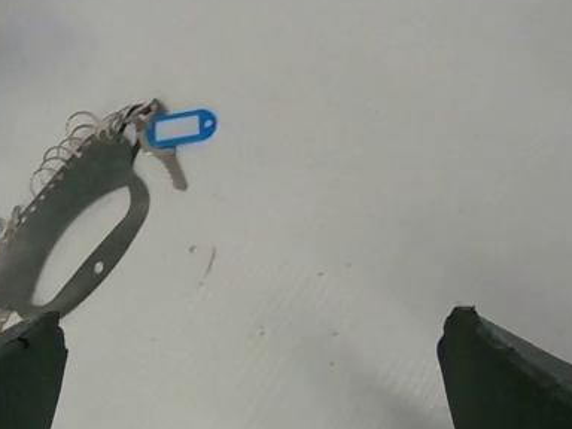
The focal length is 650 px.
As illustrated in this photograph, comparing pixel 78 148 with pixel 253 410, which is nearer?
pixel 253 410

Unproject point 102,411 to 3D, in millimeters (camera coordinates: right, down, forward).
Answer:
(-114, 122, 385)

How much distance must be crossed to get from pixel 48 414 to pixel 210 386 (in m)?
0.239

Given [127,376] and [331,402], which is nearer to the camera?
[331,402]

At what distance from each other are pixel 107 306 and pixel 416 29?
10.12 inches

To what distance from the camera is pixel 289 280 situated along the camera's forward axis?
370mm

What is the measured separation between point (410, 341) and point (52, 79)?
0.334m

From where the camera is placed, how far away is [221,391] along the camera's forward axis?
36.3 centimetres

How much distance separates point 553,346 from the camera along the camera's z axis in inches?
12.32

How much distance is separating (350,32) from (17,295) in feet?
0.935

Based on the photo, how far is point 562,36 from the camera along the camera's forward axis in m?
0.361

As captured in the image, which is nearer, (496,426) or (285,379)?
(496,426)

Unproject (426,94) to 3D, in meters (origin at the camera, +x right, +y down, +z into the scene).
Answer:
(0.080, -0.068, 0.378)

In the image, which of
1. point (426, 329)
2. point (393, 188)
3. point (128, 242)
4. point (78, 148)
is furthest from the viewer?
point (78, 148)

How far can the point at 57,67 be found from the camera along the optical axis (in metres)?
0.492

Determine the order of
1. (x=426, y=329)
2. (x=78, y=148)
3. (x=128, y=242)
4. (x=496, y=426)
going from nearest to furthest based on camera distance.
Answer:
(x=496, y=426) < (x=426, y=329) < (x=128, y=242) < (x=78, y=148)

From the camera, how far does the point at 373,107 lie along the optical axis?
15.23 inches

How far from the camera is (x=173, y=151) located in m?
0.427

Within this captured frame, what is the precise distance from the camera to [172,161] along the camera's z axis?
425 mm

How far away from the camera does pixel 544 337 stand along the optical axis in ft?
1.035

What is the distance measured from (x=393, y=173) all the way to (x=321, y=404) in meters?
0.134

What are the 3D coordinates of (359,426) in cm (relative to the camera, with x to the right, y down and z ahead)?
(3.8, 11.0, 33.0)

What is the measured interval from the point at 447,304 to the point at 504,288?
0.029 meters
